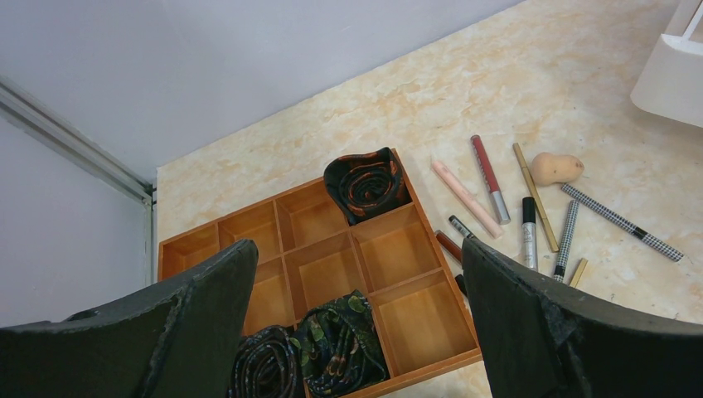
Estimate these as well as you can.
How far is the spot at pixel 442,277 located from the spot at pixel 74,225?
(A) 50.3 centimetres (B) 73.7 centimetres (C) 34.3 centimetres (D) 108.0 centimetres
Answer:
(A) 50.3 centimetres
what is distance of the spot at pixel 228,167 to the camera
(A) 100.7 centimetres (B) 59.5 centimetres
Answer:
(B) 59.5 centimetres
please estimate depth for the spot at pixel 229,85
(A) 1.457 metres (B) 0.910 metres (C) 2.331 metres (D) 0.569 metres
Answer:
(D) 0.569 metres
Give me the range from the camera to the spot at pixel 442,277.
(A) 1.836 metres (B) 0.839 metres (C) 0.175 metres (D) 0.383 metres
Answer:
(D) 0.383 metres
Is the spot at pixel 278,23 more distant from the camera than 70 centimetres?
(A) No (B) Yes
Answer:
(A) No
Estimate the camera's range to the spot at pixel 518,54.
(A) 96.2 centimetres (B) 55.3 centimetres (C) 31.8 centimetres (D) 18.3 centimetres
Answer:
(B) 55.3 centimetres
